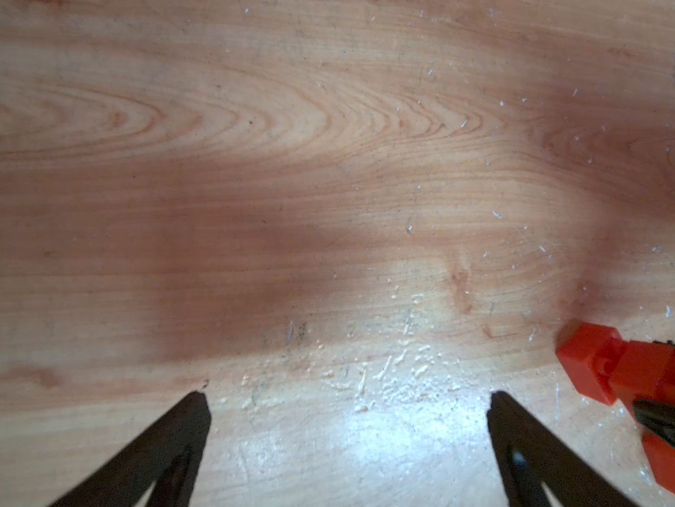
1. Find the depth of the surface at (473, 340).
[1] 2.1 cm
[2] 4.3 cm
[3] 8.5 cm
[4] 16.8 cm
4
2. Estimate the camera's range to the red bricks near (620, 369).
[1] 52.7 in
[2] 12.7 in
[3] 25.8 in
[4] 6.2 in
4
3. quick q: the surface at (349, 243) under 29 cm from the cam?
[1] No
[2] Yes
2
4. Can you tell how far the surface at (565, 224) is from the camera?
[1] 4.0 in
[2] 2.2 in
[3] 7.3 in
3
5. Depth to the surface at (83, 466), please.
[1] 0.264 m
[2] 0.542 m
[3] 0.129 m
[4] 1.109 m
3
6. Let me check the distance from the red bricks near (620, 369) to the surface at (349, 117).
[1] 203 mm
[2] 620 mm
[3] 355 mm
1
